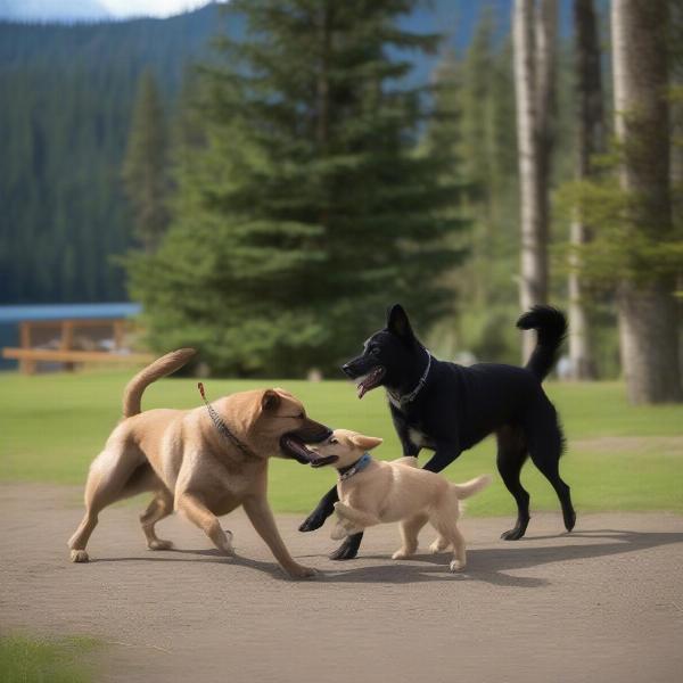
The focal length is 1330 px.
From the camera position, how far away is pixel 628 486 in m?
12.0

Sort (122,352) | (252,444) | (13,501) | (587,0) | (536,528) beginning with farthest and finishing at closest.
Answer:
(122,352), (587,0), (13,501), (536,528), (252,444)

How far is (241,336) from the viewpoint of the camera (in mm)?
33594

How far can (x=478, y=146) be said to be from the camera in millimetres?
79688

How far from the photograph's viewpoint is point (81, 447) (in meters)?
16.3

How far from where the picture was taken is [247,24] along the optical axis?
35.9 m

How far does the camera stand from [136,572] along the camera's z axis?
26.7 feet

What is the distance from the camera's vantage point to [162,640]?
6.29m

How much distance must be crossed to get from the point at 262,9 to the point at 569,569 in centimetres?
2977

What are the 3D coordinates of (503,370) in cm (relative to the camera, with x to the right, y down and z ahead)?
(113, 20, 923)

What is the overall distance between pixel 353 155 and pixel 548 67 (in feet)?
18.9

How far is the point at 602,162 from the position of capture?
18.4 meters

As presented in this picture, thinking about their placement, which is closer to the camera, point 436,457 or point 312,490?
point 436,457

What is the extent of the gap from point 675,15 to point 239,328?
13.3 m

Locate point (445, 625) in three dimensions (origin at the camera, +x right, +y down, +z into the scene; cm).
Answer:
(51, 139, 652)

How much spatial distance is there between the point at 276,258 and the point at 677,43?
13946mm

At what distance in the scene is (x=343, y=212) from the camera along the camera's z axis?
117 ft

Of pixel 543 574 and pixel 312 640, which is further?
pixel 543 574

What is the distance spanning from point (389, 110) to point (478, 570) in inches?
1084

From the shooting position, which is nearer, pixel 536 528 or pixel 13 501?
pixel 536 528

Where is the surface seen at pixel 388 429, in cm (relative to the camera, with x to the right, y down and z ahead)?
(61, 115, 1730)

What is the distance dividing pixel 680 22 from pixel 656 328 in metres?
9.50

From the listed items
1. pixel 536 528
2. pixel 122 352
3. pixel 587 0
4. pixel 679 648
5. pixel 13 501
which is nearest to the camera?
pixel 679 648
